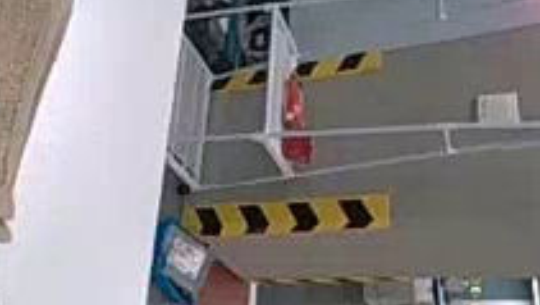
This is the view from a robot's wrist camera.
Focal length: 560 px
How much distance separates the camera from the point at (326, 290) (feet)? Approx. 15 feet.
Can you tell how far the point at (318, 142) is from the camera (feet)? Approx. 7 feet.
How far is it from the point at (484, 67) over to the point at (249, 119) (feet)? Approx. 3 feet.
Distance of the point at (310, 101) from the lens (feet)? Approx. 7 feet.
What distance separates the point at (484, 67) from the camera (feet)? Approx. 7 feet.
